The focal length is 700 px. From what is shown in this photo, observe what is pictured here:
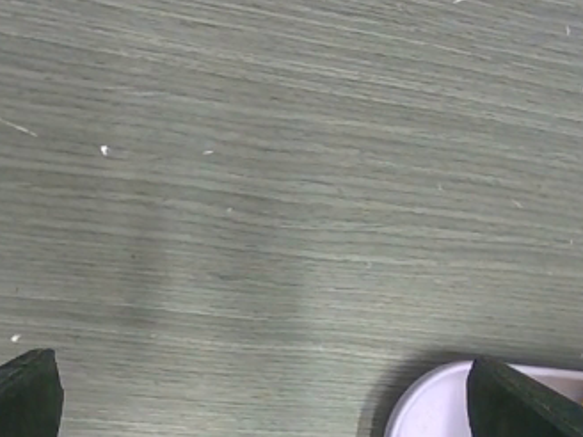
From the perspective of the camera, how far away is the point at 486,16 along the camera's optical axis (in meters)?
0.284

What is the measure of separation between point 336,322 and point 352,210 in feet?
0.142

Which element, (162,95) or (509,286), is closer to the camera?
(162,95)

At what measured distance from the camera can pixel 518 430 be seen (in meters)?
0.117

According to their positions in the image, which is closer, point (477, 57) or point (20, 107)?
point (20, 107)

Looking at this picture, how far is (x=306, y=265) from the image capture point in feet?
0.863

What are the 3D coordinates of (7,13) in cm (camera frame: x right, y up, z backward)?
(-9.6, 6.9, -23.9)

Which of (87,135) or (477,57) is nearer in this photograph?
(87,135)

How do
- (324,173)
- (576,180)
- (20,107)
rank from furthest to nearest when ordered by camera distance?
(576,180)
(324,173)
(20,107)

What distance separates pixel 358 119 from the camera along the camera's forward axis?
0.270 m

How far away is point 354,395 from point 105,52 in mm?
156

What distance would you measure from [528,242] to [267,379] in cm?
12.1

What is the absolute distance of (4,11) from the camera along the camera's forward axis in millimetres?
239

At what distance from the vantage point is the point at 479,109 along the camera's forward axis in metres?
0.283

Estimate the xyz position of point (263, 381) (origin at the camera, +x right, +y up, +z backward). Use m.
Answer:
(-0.010, -0.061, -0.258)

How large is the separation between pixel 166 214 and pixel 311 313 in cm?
6.6

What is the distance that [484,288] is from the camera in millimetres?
281

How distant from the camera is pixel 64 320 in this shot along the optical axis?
0.240 metres

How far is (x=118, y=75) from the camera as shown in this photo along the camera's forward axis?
0.248m

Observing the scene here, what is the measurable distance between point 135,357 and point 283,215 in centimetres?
7.5

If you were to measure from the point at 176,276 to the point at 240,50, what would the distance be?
8.5 centimetres

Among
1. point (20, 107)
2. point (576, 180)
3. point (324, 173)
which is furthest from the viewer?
point (576, 180)

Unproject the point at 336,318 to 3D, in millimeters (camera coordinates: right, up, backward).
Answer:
(17, -39, -266)
